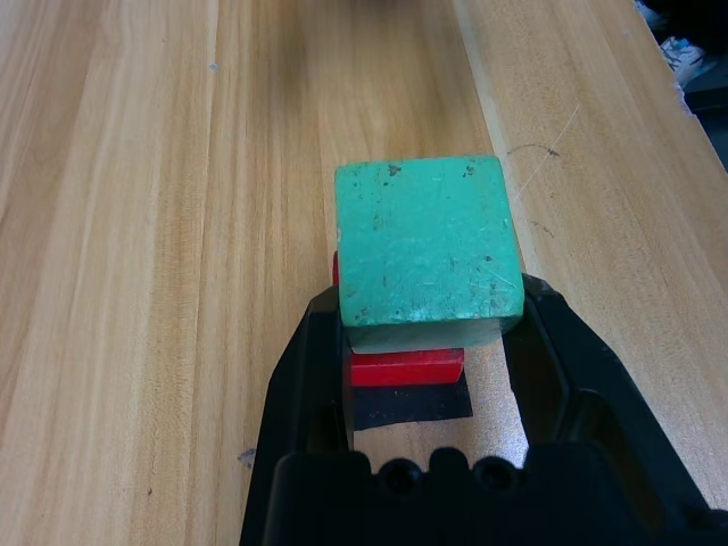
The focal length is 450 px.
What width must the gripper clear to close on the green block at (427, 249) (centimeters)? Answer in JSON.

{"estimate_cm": 3.9}

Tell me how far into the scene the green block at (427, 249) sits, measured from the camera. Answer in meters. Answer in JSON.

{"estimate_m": 0.097}

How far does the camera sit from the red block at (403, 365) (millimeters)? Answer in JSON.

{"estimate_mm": 135}

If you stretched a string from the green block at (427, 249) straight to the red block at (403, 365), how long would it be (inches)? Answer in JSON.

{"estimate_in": 2.0}

